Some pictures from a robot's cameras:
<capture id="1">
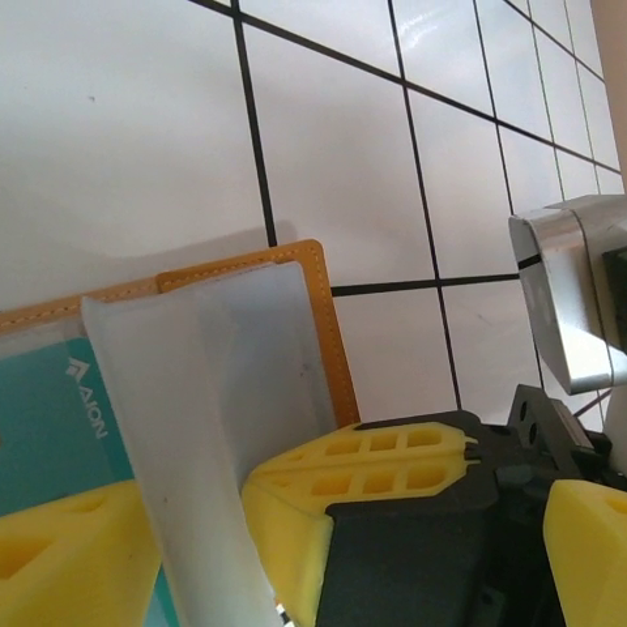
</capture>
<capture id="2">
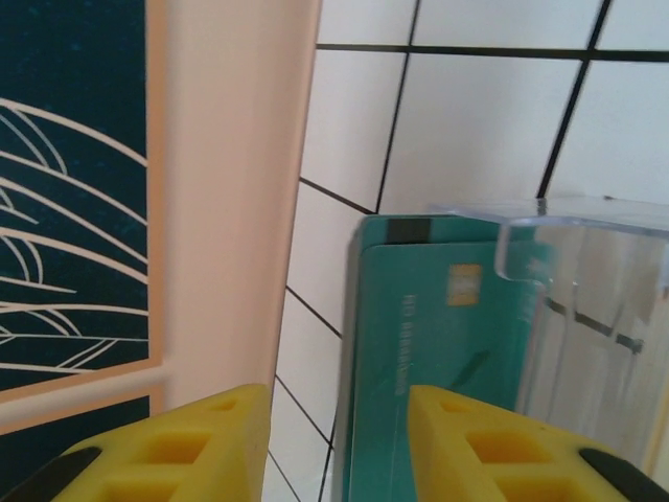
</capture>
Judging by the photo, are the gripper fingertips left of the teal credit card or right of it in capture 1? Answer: right
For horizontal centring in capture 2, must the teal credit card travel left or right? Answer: left
